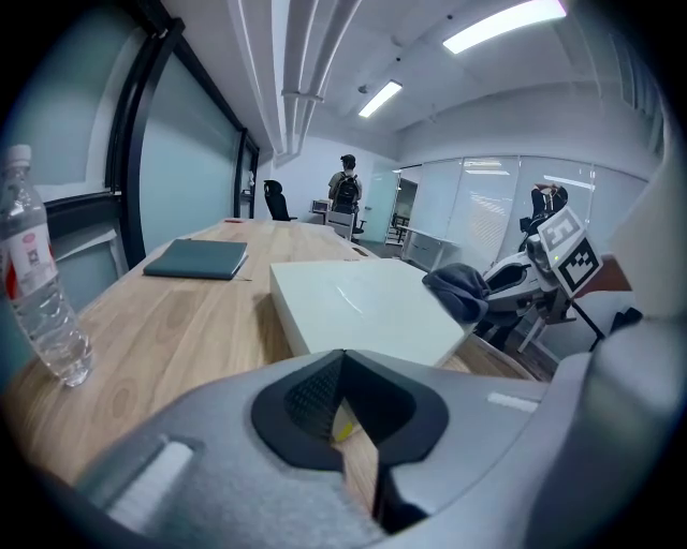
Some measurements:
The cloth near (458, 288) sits 21 cm from the camera.
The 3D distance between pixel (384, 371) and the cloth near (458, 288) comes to 21 cm.
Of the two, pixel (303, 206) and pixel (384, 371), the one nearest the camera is pixel (384, 371).
